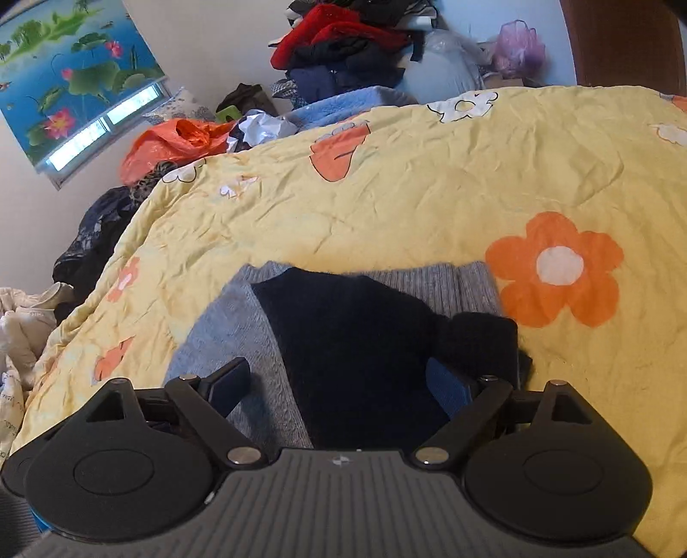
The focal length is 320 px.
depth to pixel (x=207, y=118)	195 centimetres
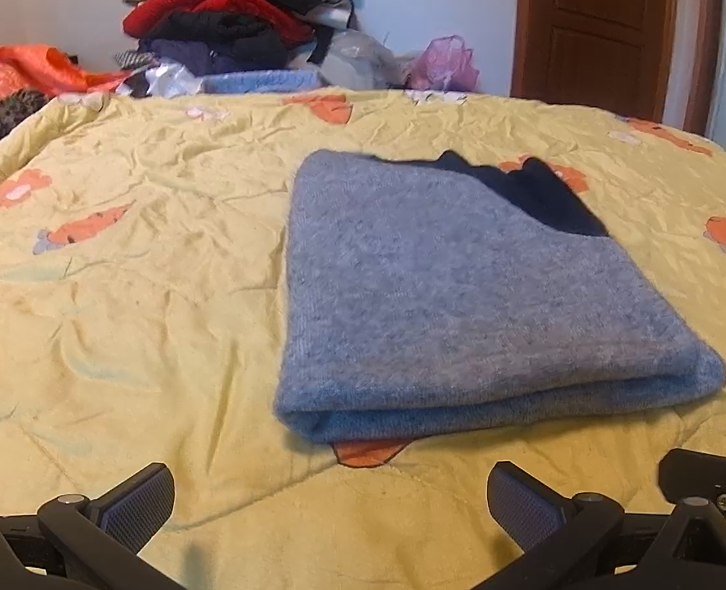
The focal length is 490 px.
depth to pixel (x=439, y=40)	194 centimetres
